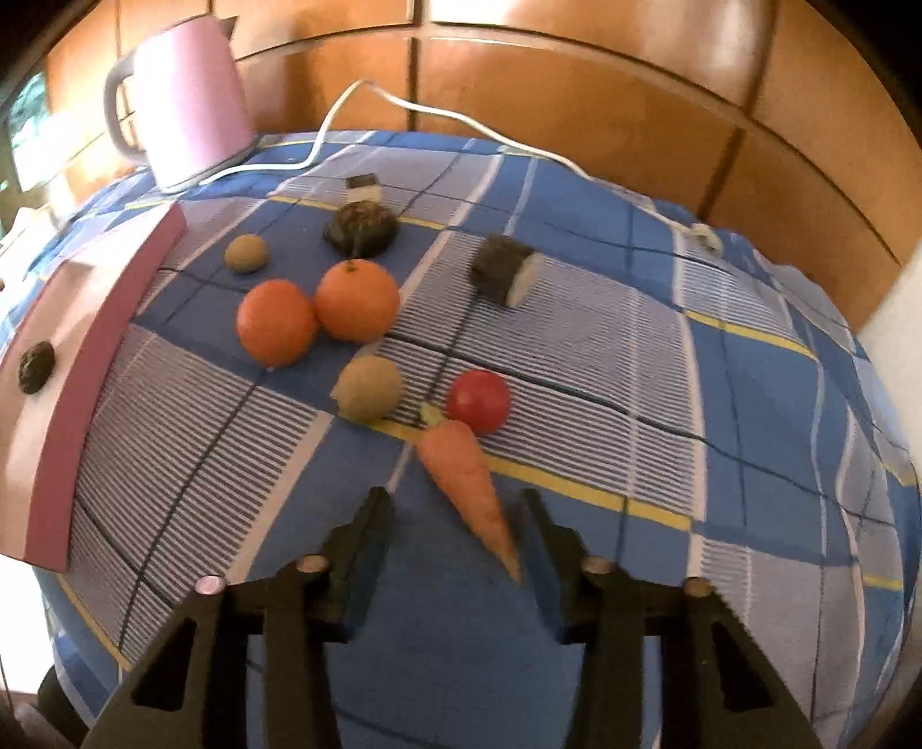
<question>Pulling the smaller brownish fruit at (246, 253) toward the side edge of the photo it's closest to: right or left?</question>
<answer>left</answer>
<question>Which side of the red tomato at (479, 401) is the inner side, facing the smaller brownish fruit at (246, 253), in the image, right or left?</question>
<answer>left</answer>
